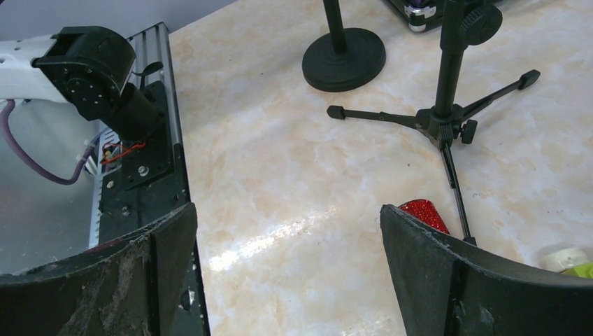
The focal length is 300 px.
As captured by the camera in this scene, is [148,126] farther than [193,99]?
No

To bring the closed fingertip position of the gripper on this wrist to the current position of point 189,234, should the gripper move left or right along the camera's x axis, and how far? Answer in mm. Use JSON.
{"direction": "left", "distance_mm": 44}

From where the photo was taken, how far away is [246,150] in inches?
14.57

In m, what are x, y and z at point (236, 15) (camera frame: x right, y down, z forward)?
(-0.111, -0.284, 0.553)

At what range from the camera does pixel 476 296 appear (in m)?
0.072

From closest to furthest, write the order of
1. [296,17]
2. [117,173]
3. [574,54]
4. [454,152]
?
1. [454,152]
2. [574,54]
3. [117,173]
4. [296,17]

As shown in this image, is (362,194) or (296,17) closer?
(362,194)

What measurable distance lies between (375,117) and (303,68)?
5.55 inches

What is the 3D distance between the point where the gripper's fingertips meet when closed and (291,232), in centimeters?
15.3

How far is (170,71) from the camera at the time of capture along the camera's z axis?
0.514m

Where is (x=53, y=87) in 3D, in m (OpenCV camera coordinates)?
(-0.268, -0.091, 0.329)

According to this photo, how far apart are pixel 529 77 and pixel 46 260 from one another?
572mm

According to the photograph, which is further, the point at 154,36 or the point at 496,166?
the point at 154,36

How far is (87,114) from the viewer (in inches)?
13.91

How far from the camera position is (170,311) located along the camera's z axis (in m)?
0.115

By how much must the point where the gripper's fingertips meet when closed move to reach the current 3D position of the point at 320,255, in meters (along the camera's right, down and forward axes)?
(0.026, 0.058, 0.128)

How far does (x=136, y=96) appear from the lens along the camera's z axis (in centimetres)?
38.8

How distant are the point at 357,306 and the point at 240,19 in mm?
505

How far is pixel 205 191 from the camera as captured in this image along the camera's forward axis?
1.166 ft

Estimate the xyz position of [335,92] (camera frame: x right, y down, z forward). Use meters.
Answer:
(0.048, -0.097, 0.381)

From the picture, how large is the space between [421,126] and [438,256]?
222 mm

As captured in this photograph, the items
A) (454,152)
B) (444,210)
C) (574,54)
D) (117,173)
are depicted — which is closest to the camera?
(444,210)

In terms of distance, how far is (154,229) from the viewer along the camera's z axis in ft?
0.345

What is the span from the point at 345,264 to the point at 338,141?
137 millimetres

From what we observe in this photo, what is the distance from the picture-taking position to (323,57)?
394 mm

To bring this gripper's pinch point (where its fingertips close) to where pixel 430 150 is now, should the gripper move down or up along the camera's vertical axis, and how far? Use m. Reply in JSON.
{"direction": "up", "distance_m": 0.040}

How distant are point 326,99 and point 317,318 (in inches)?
9.78
